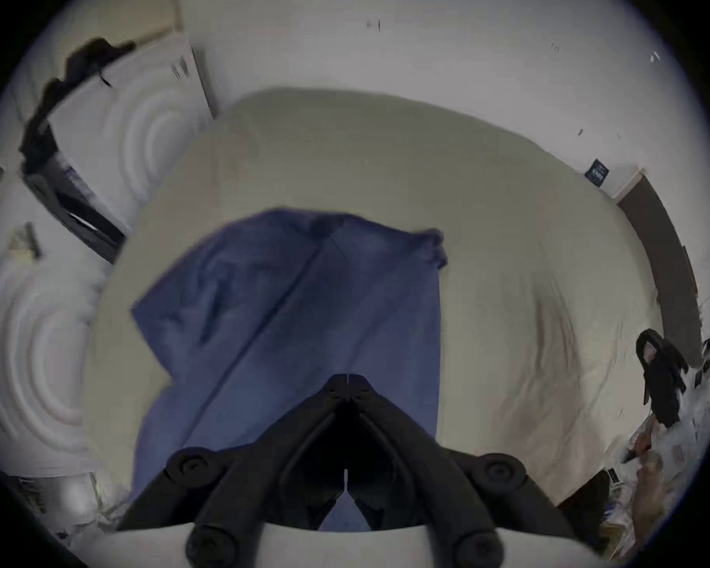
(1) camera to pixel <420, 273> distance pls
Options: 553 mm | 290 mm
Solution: 290 mm
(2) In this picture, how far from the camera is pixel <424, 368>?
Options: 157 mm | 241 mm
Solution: 241 mm
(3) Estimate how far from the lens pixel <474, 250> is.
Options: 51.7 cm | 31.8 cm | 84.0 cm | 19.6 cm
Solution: 31.8 cm
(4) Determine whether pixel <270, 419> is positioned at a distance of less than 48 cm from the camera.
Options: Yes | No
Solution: Yes
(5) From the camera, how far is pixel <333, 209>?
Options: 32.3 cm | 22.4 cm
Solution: 32.3 cm
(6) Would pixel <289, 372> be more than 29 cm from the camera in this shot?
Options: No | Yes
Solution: No
